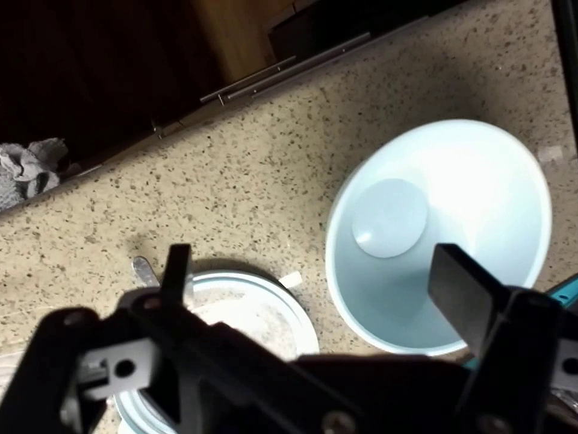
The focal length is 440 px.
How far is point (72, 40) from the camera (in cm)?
110.9
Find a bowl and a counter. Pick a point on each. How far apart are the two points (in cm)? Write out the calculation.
Bowl: at (386, 295), depth ≈ 39.2 cm
Counter: at (235, 199), depth ≈ 37.7 cm
Difference across the image ≈ 15.9 cm
Depth difference = 39.2 - 37.7 = 1.5 cm
Total distance = √(difference across the image² + depth difference²) = √(15.9² + 1.5²) = 16.0 cm
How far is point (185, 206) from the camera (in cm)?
37.0
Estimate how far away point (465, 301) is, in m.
0.138
